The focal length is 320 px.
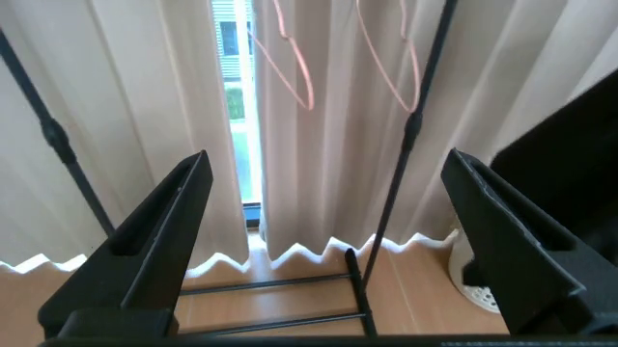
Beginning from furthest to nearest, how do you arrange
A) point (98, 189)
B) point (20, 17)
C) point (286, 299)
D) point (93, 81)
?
point (286, 299), point (98, 189), point (93, 81), point (20, 17)

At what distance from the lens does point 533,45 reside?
0.822 meters

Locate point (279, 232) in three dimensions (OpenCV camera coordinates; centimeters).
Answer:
(-10.4, 22.7, 120.9)

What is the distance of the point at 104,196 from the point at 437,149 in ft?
3.599

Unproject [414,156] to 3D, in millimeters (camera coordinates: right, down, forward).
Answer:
(373, -58, 1096)

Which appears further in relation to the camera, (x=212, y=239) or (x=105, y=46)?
(x=212, y=239)

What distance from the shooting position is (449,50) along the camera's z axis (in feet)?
2.763

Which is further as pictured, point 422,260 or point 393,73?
point 422,260

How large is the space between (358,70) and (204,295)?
998 mm

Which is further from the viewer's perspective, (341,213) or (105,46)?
(341,213)

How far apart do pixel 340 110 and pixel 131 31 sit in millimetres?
534

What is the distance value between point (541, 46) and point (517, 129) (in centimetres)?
28.5

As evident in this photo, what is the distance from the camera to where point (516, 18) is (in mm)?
766

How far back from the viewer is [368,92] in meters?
0.890

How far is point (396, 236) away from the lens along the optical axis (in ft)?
4.539

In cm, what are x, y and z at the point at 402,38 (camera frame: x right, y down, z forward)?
(22.9, -32.6, 76.1)

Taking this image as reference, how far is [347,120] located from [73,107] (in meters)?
0.730

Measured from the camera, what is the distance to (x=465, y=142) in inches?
41.33

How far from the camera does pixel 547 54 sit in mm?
839

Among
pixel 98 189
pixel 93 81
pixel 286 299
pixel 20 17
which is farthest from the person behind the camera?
pixel 286 299

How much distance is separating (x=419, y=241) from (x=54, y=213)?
142.0 centimetres

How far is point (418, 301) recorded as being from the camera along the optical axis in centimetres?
124.8

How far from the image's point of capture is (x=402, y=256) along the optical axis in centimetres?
139.6
